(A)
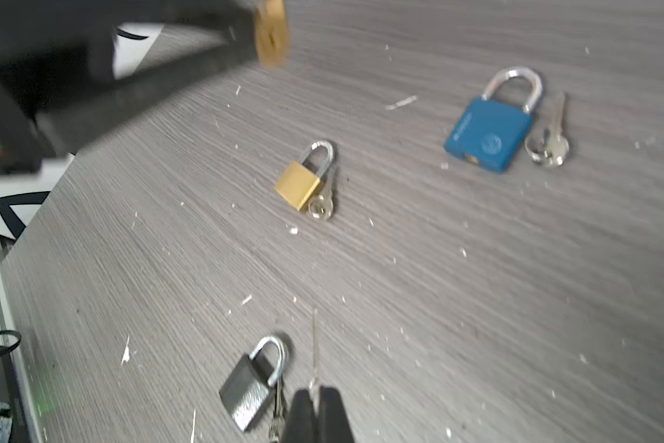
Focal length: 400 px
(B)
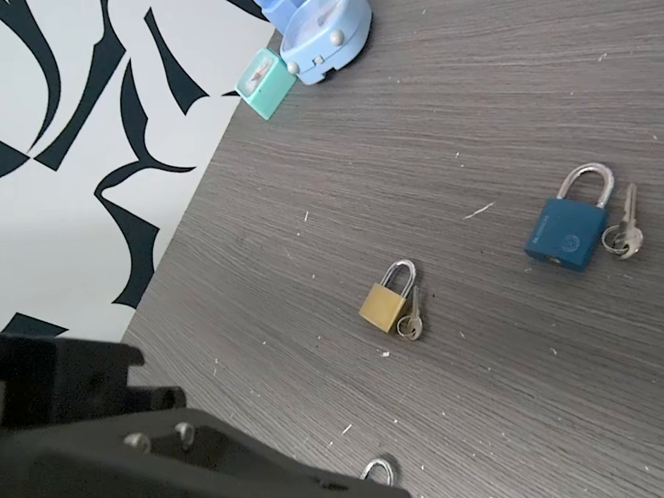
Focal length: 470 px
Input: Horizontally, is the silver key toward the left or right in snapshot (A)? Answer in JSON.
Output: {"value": "right"}
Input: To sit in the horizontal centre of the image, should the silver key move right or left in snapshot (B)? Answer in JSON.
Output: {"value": "left"}
